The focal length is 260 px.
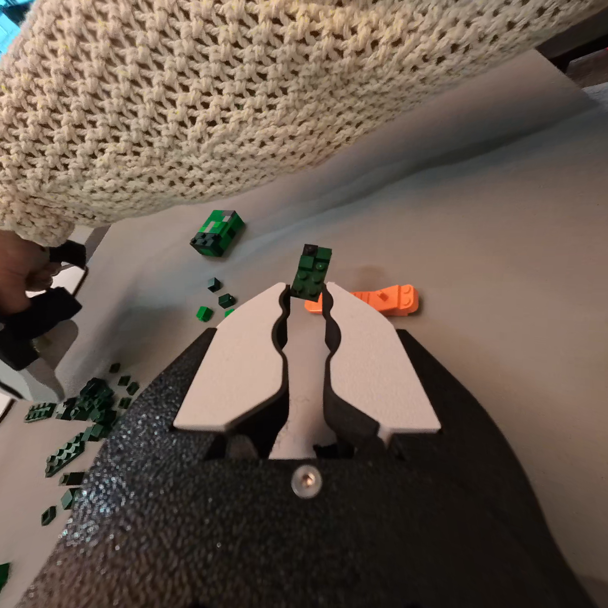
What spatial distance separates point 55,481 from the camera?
0.630ft

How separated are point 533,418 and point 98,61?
0.871 ft

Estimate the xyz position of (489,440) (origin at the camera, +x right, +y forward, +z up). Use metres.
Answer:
(0.044, 0.060, -0.032)

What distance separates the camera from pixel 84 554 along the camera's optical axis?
0.142 ft

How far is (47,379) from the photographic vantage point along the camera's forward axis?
201 millimetres

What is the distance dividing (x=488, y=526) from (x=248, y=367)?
0.206 ft

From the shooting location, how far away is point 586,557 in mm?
88

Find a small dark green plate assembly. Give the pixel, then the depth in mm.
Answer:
(312, 273), 141 mm

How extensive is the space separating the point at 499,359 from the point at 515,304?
33 millimetres

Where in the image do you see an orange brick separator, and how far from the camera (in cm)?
[388,301], 15.4 cm

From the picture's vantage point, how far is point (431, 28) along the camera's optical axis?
0.390 feet

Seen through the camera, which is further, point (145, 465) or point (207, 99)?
point (207, 99)

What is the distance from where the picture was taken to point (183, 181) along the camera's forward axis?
0.579ft

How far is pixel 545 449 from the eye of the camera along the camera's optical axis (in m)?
0.105

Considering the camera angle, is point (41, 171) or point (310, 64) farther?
point (41, 171)

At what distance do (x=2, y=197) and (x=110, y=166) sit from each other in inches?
2.97

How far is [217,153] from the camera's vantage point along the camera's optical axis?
156 mm

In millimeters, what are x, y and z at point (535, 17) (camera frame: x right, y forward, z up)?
(109, 120, 135)

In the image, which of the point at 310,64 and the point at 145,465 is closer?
the point at 145,465

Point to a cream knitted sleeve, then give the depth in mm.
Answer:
(230, 98), 134 mm

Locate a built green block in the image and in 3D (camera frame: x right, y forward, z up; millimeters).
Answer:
(217,233), at (-85, 250, 69)
